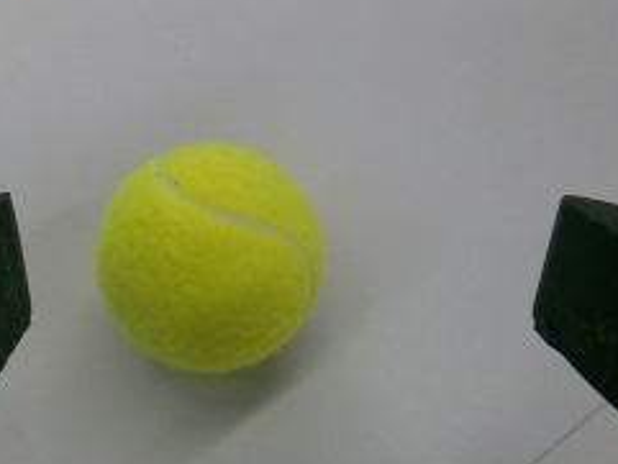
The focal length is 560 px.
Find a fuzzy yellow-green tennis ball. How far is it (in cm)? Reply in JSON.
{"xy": [211, 237], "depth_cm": 13.6}
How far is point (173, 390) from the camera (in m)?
0.18
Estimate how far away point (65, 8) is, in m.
0.26
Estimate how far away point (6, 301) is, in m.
0.09
